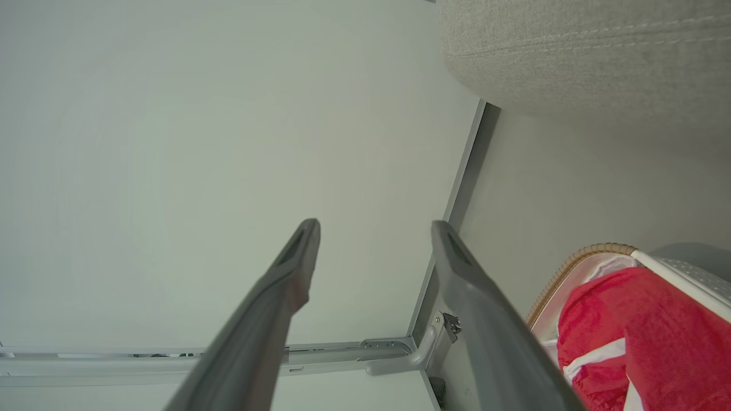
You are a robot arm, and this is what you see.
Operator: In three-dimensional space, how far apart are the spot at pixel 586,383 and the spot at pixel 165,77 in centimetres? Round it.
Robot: 81 centimetres
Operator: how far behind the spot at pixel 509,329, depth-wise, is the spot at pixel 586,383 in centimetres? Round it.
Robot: 24 centimetres
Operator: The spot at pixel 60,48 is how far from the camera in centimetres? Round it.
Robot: 46 centimetres
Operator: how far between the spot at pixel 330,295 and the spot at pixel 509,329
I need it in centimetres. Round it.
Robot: 81 centimetres
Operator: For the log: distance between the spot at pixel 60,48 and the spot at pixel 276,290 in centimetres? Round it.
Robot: 72 centimetres
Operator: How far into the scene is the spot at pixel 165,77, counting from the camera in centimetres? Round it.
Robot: 52 centimetres
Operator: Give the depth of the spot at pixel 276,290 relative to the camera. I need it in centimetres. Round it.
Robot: 8 centimetres
